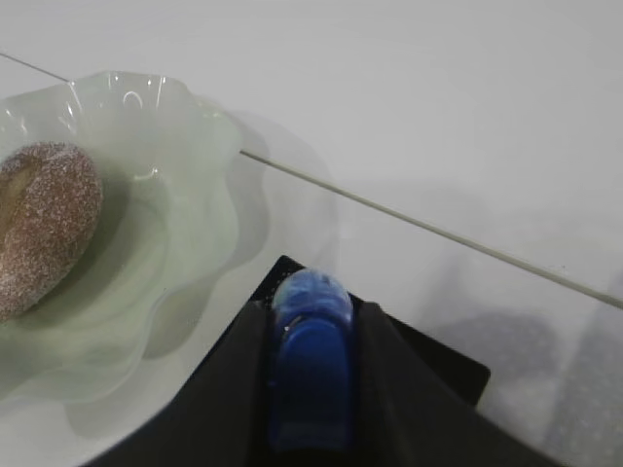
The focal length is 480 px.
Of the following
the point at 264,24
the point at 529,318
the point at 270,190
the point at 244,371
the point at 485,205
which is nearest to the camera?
the point at 244,371

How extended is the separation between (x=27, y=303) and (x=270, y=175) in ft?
0.519

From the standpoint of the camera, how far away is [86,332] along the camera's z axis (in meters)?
0.273

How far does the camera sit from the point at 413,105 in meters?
0.335

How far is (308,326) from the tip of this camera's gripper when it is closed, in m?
0.022

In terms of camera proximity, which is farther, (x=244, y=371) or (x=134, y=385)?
(x=134, y=385)

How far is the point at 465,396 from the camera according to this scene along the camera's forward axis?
5.01 inches

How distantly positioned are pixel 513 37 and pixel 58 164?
0.321 metres

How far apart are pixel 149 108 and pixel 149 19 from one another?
18.4 cm

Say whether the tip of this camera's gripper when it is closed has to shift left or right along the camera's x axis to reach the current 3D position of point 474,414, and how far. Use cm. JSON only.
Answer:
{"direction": "right", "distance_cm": 2.5}

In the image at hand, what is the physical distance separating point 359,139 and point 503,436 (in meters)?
0.273

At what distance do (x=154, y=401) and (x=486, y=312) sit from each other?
176mm

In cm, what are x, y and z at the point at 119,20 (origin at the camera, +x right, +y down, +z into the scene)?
(-18.6, -18.6, 46.1)

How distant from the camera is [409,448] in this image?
63 mm

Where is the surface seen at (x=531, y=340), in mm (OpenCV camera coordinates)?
(106, 61, 234)

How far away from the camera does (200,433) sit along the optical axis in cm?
6.6

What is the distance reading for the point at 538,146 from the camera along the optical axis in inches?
11.72

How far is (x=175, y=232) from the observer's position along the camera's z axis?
30.2 cm

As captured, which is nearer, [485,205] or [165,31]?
[485,205]

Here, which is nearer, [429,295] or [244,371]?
[244,371]

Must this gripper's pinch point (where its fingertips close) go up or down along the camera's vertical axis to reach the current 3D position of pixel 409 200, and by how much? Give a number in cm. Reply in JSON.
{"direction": "up", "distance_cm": 3.4}

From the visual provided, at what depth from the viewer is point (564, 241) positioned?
0.853 ft

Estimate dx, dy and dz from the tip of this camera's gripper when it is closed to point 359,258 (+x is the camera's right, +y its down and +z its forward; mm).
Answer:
(28, 0, 154)

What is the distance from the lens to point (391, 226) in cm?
28.4

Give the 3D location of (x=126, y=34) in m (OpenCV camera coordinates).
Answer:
(-0.174, -0.167, 0.446)

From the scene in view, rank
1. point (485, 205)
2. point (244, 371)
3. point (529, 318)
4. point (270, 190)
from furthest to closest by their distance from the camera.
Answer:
1. point (270, 190)
2. point (485, 205)
3. point (529, 318)
4. point (244, 371)

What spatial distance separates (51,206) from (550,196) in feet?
0.917
